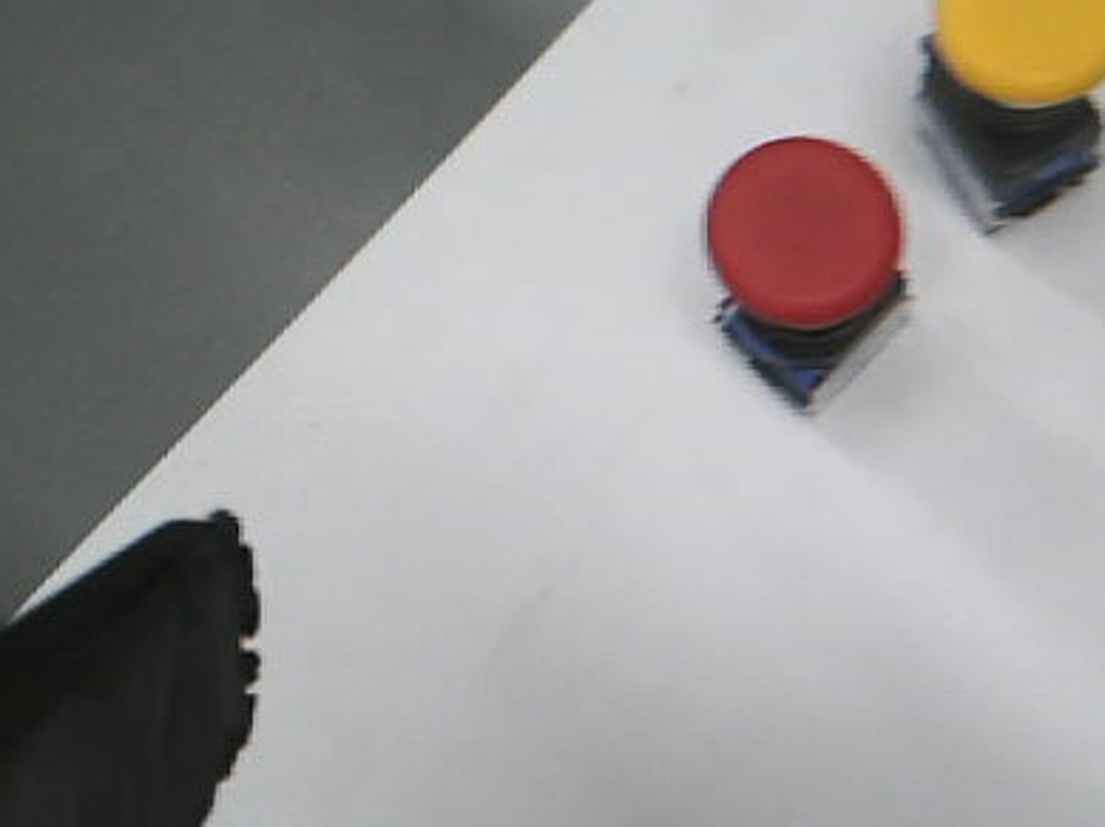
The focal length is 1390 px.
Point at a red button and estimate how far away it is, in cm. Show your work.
Location: (808, 231)
Opposite edges: (708, 233), (901, 233)
Size in pixels = 901 − 708 = 193 px
Physical size ≈ 3.6 cm
Depth = focal length × physical size / size in pixels = 1390 × 3.6 / 193 = 25.9 cm
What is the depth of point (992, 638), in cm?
30.7
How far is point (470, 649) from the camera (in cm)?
31.7
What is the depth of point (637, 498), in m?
0.324
